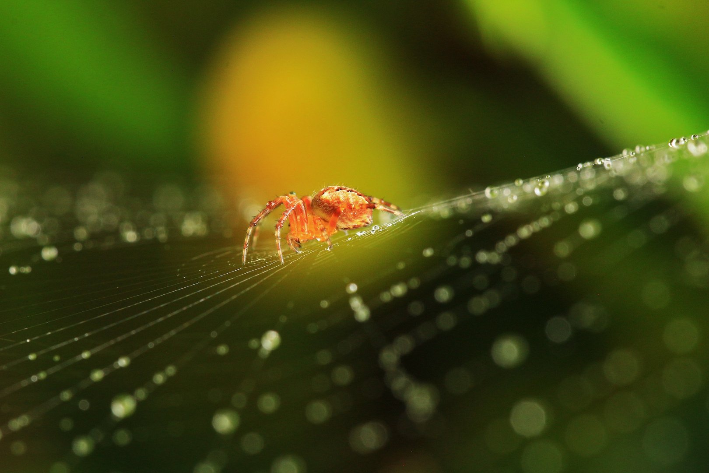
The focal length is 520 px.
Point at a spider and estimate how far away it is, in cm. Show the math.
Pixel: (320, 216)
Opposite edges: (246, 231), (398, 207)
Size in the image = √((398 - 246)² + (231 - 207)²) = 154 px
Physical size ≈ 1.2 cm
Distance from the camera = focal length × physical size / size in the image = 520 × 1.2 / 154 = 4.1 cm
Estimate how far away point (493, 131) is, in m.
0.036
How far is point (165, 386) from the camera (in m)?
0.034
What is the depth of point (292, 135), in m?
0.044
